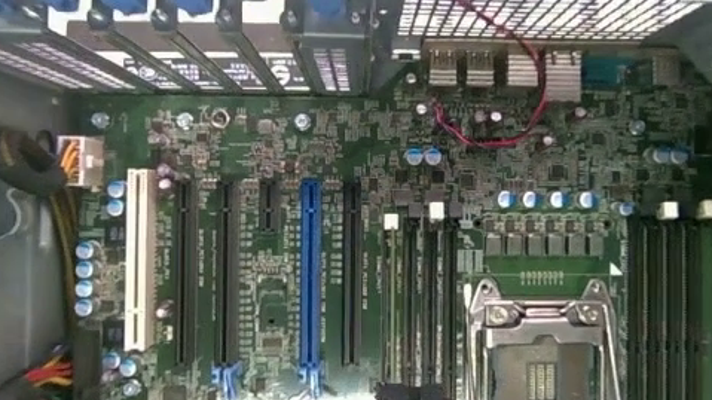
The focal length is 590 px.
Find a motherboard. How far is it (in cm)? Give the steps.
Pixel: (290, 256)
Edges: (78, 297), (708, 264)
Size in the image = sqrt((708 - 78)**2 + (297 - 264)**2) = 631 px
Actual size ~ 31.7 cm
Depth = focal length * actual size / size in the image = 590 * 31.7 / 631 = 29.6 cm
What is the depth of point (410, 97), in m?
0.298
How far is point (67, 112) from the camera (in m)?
0.290
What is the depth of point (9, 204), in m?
0.242
